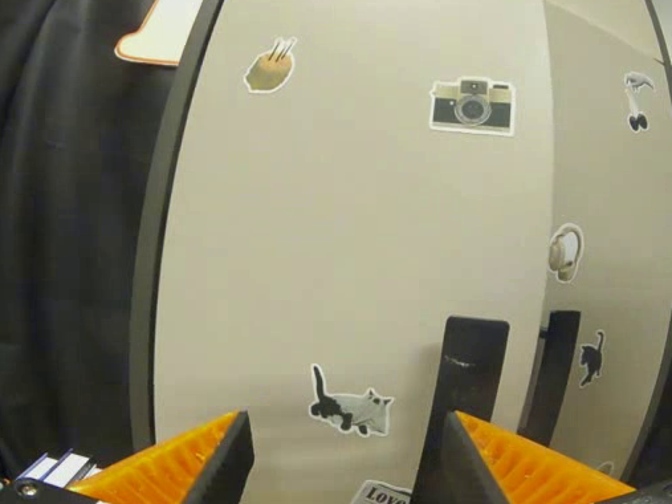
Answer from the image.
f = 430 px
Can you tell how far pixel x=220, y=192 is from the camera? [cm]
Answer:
27 centimeters
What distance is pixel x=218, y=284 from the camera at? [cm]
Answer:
27 centimeters
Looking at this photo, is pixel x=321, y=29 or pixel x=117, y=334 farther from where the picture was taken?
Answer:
pixel x=117, y=334
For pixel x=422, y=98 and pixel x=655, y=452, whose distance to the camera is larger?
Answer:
pixel x=655, y=452
